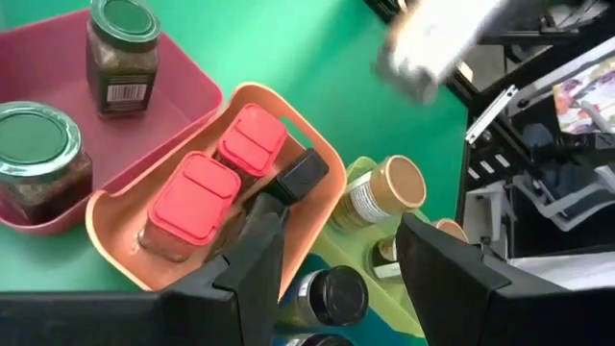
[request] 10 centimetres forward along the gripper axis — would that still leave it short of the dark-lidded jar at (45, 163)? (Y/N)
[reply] N
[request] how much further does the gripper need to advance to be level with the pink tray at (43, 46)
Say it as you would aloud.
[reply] seventeen centimetres
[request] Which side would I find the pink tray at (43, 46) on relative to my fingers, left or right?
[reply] left
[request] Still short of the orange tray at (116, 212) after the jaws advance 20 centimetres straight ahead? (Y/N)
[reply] N
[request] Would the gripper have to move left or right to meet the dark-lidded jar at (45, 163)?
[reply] left
